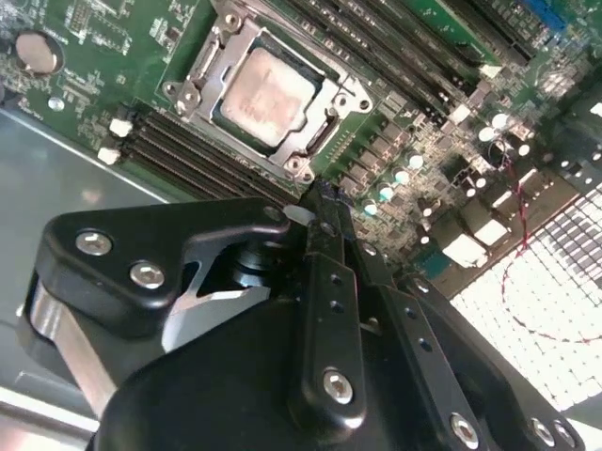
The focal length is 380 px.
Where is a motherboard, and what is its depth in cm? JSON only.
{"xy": [408, 102], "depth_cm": 20.9}
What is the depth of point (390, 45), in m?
0.19
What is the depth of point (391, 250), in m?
0.27
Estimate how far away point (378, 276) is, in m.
0.11
